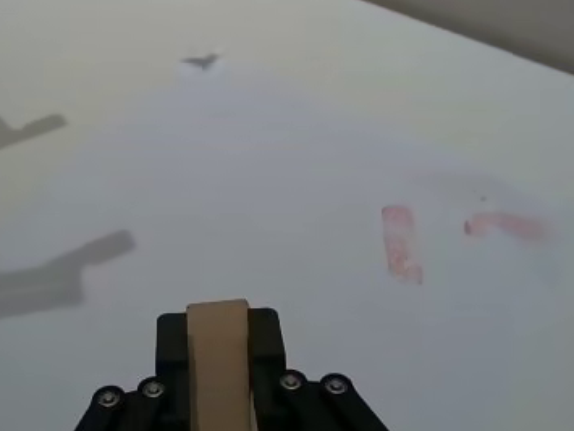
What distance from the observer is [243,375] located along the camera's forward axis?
0.15m

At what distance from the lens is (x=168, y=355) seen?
153 millimetres

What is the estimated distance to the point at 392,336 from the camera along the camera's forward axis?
26.0 centimetres

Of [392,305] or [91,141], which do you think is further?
[91,141]

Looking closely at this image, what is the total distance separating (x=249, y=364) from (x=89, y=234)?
14.6 centimetres

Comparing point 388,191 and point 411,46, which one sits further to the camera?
point 411,46

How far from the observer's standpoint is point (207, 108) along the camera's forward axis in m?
0.33

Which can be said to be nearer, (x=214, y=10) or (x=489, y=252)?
(x=489, y=252)

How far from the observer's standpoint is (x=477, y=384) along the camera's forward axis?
0.25 m

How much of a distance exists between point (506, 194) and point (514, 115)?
0.06 meters

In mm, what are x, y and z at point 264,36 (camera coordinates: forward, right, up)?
(365, -13, 104)

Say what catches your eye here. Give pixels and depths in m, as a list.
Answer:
- tan wooden stamp (219,376): 0.154 m

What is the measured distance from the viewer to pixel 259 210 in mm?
289

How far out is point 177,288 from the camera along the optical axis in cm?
26.4

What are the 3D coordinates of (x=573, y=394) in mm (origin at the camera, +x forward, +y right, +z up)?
(255, 105, -66)

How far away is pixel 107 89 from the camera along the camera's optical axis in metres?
0.33

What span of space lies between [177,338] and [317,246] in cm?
13.0

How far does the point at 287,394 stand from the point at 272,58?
246 millimetres
